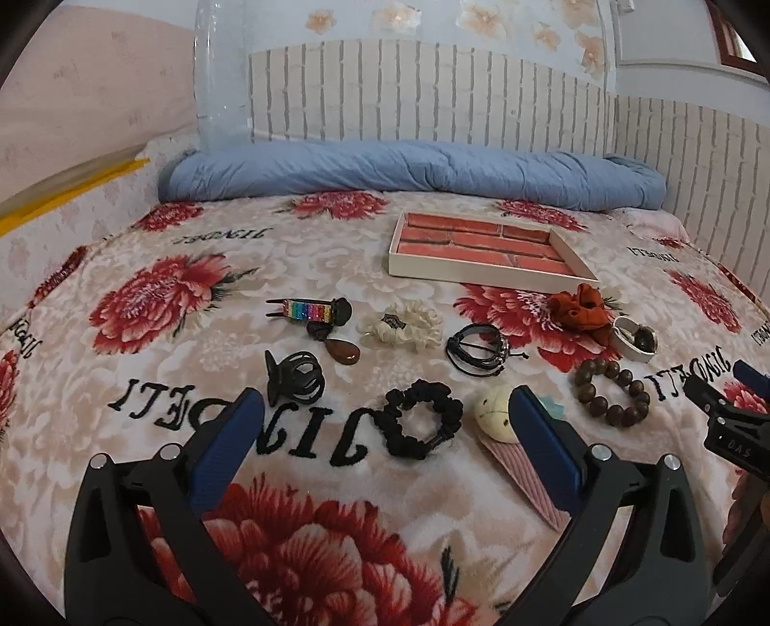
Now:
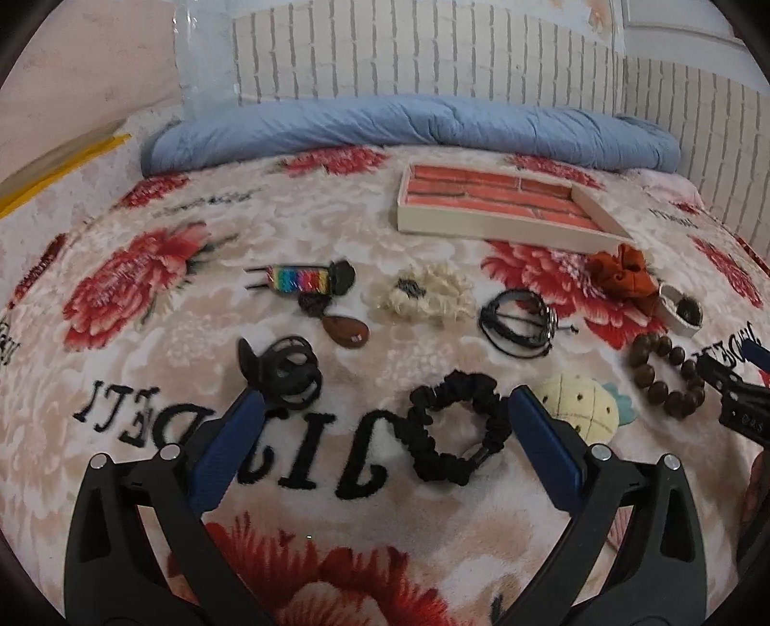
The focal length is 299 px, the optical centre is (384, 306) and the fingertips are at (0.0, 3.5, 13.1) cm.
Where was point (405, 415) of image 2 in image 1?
[382, 409]
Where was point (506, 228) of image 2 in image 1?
[479, 273]
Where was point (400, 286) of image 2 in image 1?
[385, 319]
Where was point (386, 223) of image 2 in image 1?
[379, 267]
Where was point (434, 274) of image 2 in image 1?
[412, 311]
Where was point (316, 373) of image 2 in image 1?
[320, 378]
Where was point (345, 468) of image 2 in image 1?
[337, 445]
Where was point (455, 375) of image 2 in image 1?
[419, 383]
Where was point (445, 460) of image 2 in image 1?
[409, 441]
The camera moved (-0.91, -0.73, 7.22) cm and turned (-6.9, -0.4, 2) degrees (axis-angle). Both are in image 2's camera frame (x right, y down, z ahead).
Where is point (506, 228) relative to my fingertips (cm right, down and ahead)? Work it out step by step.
In image 1: (479, 273)
Lens distortion: too large to triangulate
Estimated depth ≈ 31.3 cm
Right of the camera ≈ 13.9 cm
Down from the camera ≈ -9.0 cm
Offset = (right, down, depth) − fingertips = (13.9, -9.0, 31.3) − (0.0, 3.5, 13.1) = (13.9, -12.5, 18.2) cm
Between the fingers? no
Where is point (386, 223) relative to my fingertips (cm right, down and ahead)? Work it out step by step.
In image 1: (379, 267)
Lens distortion: small
With the camera's turn undone = (379, 267) rotated by (6.9, 0.4, -2) degrees = (379, 230)
Disparity in x = 379 − 386 = -7 px, too small to triangulate
Estimated depth ≈ 35.1 cm
Right of the camera ≈ 0.2 cm
Down from the camera ≈ -10.1 cm
Offset = (right, down, depth) − fingertips = (0.2, -10.1, 35.1) − (0.0, 3.5, 13.1) = (0.2, -13.6, 22.0) cm
Between the fingers? no
